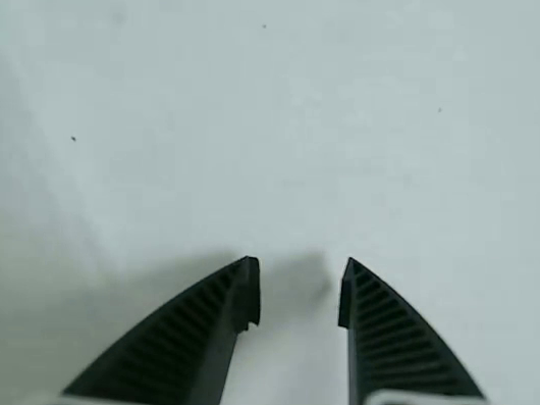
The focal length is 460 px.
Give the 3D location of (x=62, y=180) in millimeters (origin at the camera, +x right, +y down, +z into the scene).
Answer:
(-52, -6, 116)

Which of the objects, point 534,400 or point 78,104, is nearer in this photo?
point 78,104

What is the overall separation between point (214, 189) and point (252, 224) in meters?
0.01

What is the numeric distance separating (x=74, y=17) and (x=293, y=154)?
0.211 ft

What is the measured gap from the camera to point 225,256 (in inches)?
4.94

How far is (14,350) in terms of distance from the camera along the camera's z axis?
0.383ft

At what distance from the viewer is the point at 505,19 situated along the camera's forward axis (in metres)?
0.14

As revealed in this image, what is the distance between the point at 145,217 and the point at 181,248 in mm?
13

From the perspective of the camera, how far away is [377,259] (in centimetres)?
13.5

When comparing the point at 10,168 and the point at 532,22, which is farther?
the point at 532,22

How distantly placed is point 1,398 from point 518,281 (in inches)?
5.90

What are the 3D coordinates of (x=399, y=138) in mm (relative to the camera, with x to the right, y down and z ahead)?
(37, -18, 133)

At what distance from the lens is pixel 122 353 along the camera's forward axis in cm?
9.0

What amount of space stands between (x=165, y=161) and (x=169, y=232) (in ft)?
0.06

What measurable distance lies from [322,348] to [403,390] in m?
0.05

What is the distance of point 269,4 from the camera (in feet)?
0.40

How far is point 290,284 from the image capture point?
0.426ft

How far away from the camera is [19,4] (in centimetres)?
11.0

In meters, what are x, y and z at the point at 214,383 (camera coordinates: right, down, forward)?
(-0.012, 0.039, 0.100)

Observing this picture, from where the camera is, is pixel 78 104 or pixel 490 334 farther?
pixel 490 334

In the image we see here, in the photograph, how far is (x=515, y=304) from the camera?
5.72 inches
